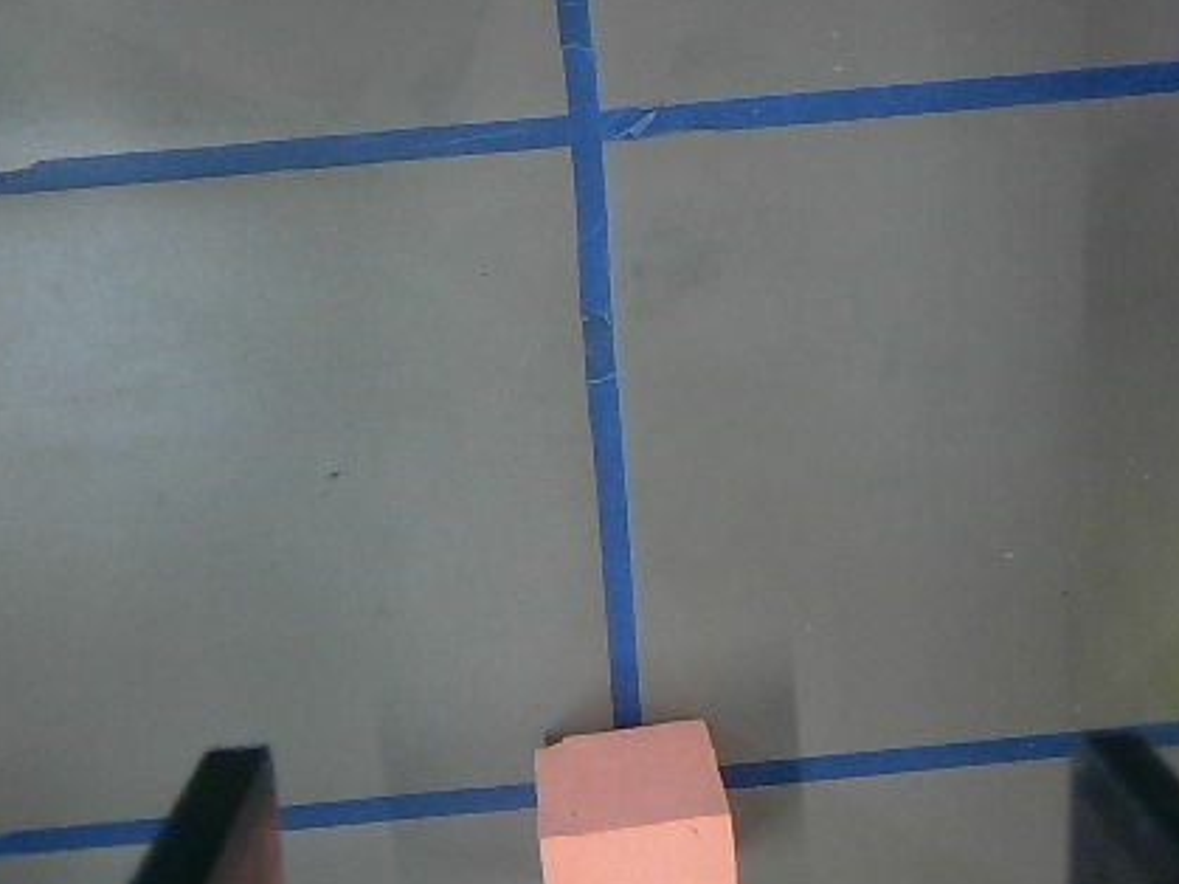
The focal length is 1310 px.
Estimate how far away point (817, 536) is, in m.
0.452
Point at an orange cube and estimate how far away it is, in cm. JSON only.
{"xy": [637, 834], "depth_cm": 41.1}
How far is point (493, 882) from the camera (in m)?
0.478
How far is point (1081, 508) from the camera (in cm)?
45.3
